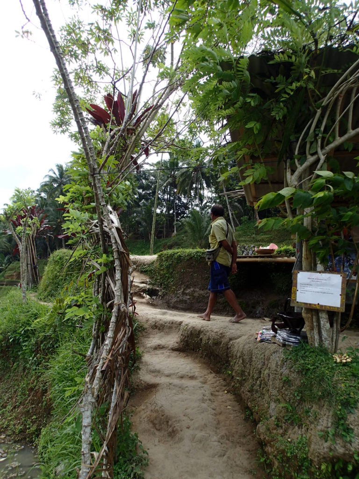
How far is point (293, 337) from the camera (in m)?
2.65
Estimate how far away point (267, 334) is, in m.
3.10
